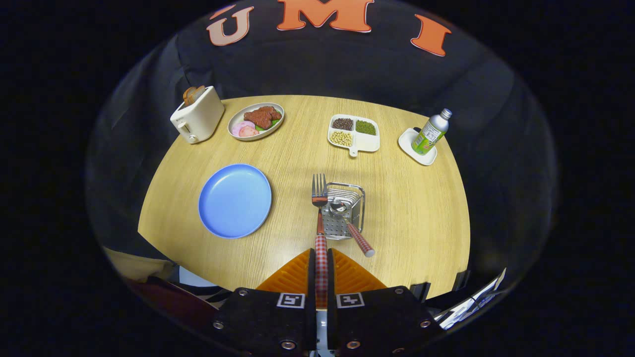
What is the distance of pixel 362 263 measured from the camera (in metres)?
0.295

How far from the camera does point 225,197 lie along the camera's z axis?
0.356 metres

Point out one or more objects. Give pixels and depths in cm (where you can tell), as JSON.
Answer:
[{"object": "blue plate", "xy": [235, 200], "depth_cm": 35.4}, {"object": "white divided tray", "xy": [354, 133], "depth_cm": 44.6}, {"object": "wire cutlery holder", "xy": [344, 210]}, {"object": "metal bottle", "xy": [430, 132], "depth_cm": 32.8}, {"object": "small white coaster", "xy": [406, 146], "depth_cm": 44.0}, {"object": "fork", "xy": [319, 218]}]

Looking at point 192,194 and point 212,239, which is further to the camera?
point 192,194

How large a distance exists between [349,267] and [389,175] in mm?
346

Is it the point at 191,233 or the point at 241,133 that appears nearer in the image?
the point at 191,233

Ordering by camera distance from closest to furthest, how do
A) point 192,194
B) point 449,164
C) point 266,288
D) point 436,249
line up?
point 266,288
point 436,249
point 192,194
point 449,164

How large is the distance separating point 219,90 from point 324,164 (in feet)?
2.778

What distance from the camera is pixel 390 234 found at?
1.062 feet

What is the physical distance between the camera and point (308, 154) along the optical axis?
429 millimetres

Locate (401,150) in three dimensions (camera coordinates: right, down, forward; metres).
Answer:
(0.242, -0.120, 0.442)

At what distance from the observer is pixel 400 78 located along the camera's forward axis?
17.95 inches

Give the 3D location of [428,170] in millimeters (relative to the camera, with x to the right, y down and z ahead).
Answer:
(317, -49, 409)

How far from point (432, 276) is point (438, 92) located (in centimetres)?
77.5

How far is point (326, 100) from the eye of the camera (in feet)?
1.843

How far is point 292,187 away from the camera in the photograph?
381 millimetres

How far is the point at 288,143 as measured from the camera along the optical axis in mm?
448

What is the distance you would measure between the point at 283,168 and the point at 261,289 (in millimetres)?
361
